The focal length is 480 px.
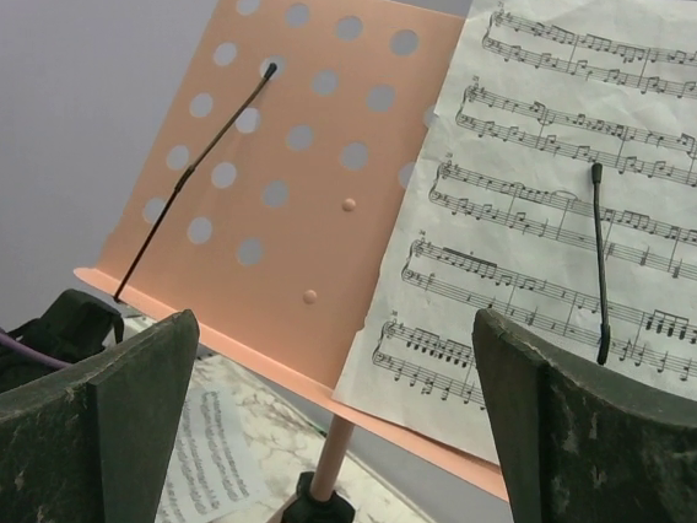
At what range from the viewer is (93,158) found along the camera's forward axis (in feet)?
2.405

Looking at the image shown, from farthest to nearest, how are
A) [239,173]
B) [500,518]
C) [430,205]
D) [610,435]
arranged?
1. [500,518]
2. [239,173]
3. [430,205]
4. [610,435]

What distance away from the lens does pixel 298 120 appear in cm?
33.5

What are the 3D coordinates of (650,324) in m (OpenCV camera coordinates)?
(0.165, 0.034, 0.258)

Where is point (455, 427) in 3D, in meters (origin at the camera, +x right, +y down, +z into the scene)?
(0.061, 0.095, 0.274)

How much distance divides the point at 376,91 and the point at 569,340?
199mm

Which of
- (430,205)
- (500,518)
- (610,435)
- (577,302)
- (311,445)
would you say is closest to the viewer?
(610,435)

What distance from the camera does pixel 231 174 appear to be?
1.123ft

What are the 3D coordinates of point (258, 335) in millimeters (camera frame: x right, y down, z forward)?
(-59, 49, 318)

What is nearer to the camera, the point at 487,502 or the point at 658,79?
the point at 658,79

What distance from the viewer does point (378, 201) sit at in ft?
1.019

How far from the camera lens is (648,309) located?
260 millimetres

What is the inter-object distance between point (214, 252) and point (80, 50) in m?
0.512

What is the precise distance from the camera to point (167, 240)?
0.349 metres

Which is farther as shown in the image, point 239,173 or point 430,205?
point 239,173

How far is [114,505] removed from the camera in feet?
0.324

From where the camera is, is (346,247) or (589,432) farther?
(346,247)

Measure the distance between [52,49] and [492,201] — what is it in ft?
2.089

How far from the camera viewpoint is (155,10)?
715 millimetres

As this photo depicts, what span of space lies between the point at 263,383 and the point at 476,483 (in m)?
0.827

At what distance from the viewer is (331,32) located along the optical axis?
33.9 centimetres

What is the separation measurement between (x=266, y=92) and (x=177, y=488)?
0.624 metres

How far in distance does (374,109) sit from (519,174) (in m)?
0.104
